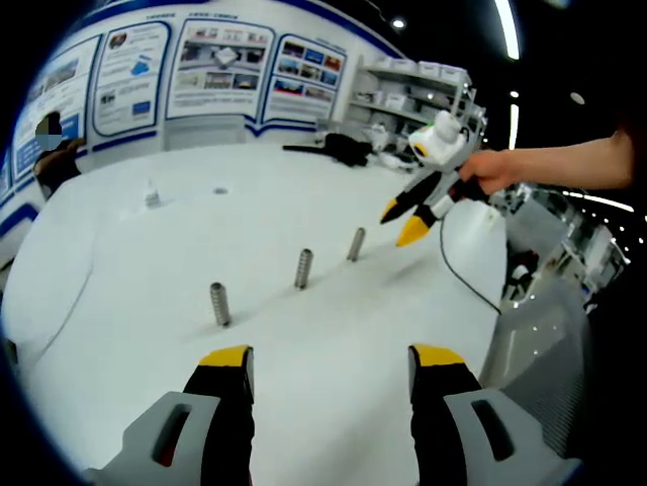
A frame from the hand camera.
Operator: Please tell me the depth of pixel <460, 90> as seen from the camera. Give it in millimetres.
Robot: 1389 mm
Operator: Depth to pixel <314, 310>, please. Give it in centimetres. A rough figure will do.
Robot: 25 cm
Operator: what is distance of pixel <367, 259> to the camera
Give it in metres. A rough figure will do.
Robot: 0.36 m
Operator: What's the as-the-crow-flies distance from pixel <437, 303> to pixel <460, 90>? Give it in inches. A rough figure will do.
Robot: 90 in
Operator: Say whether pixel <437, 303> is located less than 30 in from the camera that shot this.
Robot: yes
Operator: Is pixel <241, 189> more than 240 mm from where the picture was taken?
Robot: yes
